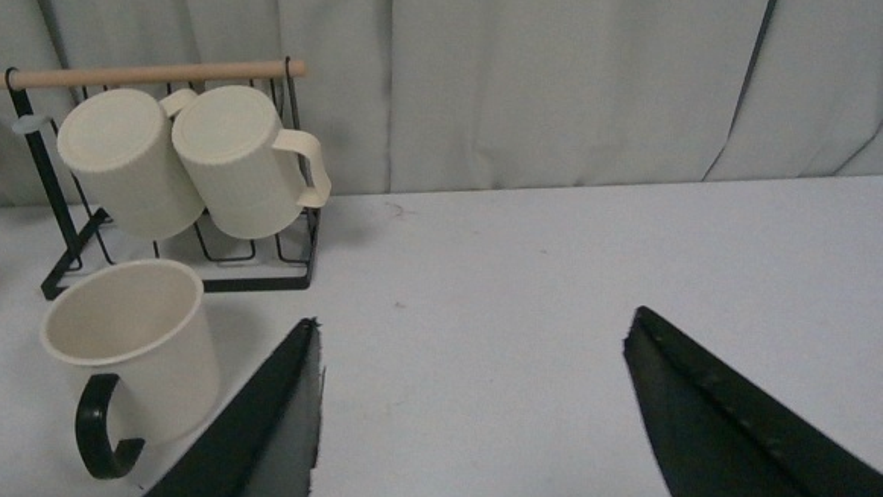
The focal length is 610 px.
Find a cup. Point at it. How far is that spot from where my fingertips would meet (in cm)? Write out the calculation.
Where the fingertips would meet: pixel (444, 325), depth ≈ 10.0 cm
Cup: pixel (128, 333), depth ≈ 41.7 cm
Ahead = object depth - fingertip depth = 41.7 - 10.0 = 31.7 cm
Right of the fingertips ≈ -19.4 cm
Down from the fingertips ≈ 7.7 cm
Distance = √(ahead² + right² + down²) = √(31.7² + (-19.4)² + 7.7²) = 38.0 cm
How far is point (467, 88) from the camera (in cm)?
54.8
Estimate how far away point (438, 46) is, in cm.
51.9
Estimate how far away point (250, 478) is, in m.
0.066
